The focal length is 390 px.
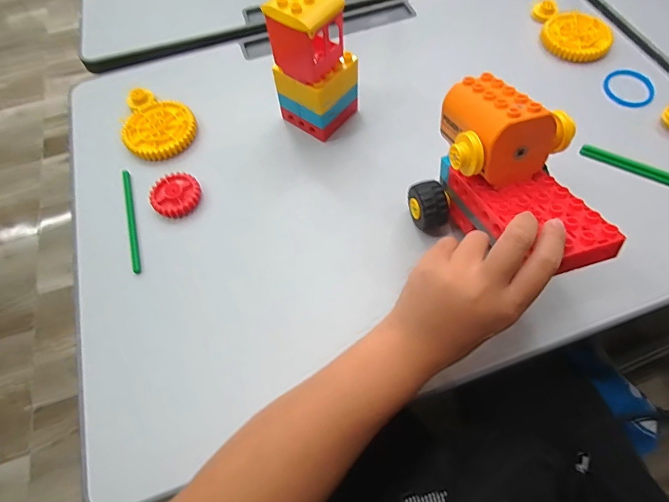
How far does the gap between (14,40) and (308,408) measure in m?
1.825

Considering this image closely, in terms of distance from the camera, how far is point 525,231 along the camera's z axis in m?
0.232

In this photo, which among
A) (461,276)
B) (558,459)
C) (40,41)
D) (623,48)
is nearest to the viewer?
(461,276)

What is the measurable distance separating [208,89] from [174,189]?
0.158 meters

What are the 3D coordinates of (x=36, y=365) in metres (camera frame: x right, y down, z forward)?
(-0.715, 0.274, 0.925)

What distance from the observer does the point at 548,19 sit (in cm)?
49.7

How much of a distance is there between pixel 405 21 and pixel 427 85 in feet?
0.430

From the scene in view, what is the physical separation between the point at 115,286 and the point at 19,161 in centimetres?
115.6

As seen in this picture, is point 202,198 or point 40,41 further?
point 40,41

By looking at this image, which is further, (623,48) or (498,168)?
(623,48)

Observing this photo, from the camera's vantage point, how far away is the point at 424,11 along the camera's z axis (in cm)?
53.2

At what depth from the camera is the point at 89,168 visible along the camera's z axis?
0.423 metres

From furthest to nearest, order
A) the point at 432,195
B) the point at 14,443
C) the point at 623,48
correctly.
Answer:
the point at 14,443, the point at 623,48, the point at 432,195

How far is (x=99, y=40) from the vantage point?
20.39 inches

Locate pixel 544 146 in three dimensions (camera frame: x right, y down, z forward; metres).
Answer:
(0.161, -0.079, 0.295)

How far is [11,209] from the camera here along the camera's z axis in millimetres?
1136

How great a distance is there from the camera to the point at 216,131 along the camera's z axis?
44.3 centimetres

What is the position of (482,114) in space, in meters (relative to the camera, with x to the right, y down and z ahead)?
(0.113, -0.105, 0.296)

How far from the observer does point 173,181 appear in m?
0.396

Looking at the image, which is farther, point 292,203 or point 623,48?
point 623,48

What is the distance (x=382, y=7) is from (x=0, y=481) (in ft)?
3.747

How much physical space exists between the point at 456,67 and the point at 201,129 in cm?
31.8

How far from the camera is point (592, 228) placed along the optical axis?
266 millimetres
